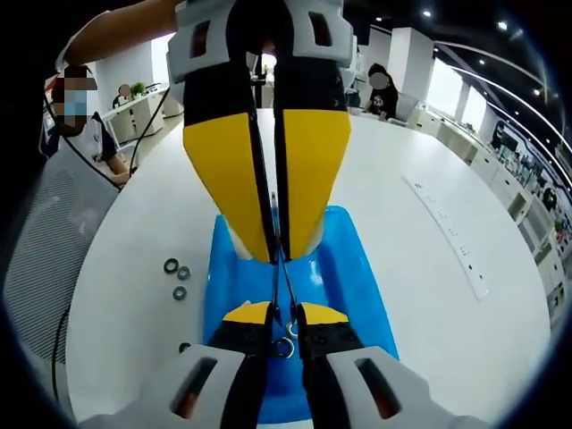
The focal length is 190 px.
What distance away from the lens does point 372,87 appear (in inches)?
60.08

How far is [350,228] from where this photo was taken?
16.1 centimetres

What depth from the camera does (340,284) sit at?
0.168m

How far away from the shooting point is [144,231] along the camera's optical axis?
7.93 inches

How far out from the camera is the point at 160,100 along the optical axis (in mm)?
2331

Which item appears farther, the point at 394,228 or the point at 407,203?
the point at 407,203

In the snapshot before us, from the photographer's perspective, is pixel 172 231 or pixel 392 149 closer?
pixel 172 231

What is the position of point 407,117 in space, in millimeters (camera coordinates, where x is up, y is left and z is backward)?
(1183, -1404, -1652)

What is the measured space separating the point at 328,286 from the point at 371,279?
2.16 inches

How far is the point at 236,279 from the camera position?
0.559 feet

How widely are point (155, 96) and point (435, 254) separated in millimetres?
3839

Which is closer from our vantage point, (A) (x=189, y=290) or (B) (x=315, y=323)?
(B) (x=315, y=323)

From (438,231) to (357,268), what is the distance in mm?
212

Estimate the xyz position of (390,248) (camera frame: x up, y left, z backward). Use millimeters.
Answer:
(-37, -129, -213)

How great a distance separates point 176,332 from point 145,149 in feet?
9.537

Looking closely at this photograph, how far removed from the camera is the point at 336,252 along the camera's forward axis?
0.183 m

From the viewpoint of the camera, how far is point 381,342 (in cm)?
9.9

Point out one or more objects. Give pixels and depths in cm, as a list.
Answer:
- blue container [357, 296]: 13.8 cm
- small washer [284, 347]: 13.1 cm
